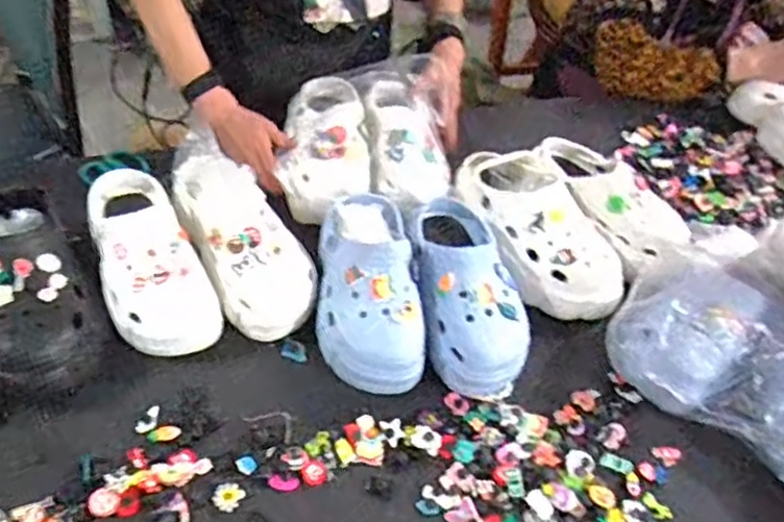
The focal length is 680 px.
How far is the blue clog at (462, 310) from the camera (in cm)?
77.6
